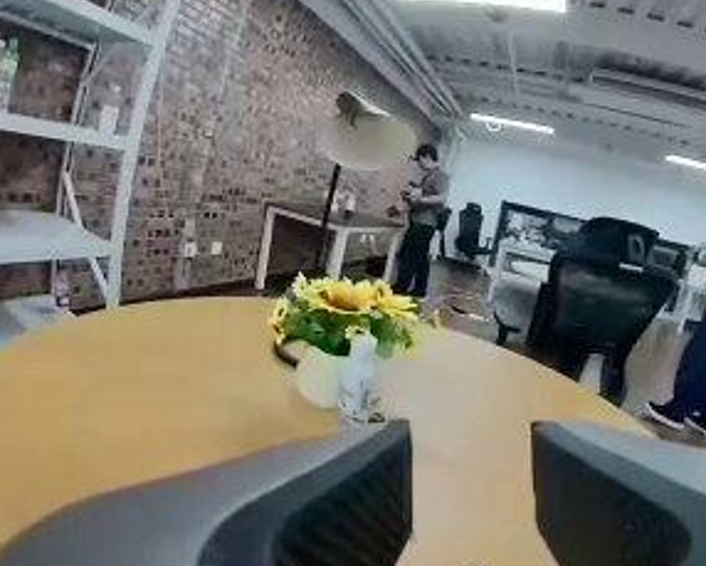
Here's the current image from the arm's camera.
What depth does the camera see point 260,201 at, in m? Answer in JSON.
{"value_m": 3.08}
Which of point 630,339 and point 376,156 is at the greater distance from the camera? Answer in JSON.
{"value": "point 630,339"}
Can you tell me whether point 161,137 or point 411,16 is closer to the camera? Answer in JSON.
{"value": "point 161,137"}
